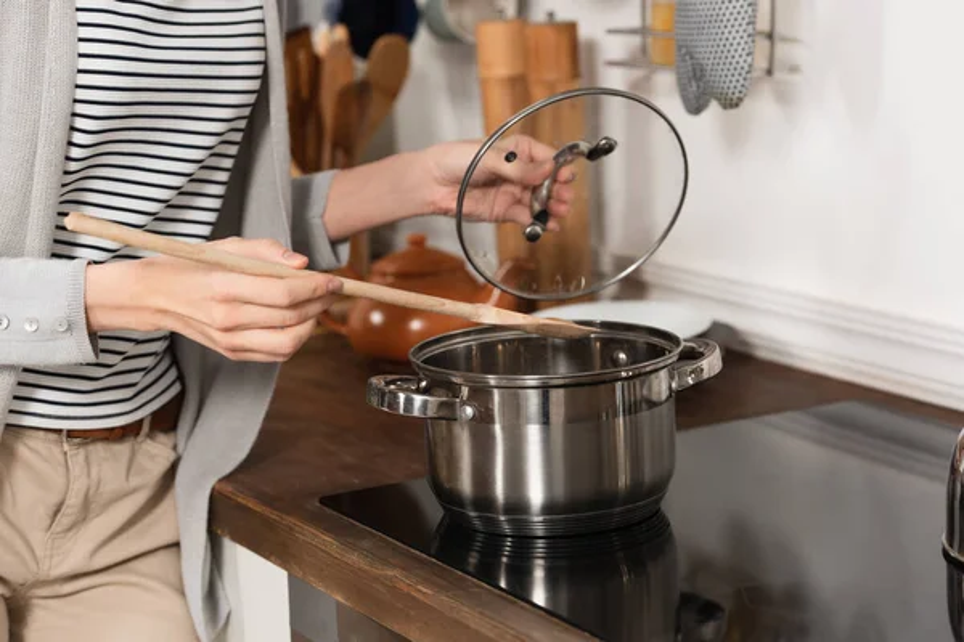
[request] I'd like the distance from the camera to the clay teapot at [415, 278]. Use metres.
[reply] Approximately 2.26 m
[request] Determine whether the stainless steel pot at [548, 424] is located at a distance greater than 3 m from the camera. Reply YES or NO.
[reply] NO
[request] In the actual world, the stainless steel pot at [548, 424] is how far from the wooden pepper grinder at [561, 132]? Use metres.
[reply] Approximately 0.34 m
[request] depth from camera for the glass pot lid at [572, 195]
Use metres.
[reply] Approximately 1.97 m
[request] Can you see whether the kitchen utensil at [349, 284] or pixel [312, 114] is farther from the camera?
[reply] Pixel [312, 114]
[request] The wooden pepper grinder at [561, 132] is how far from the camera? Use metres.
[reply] Approximately 1.88 m
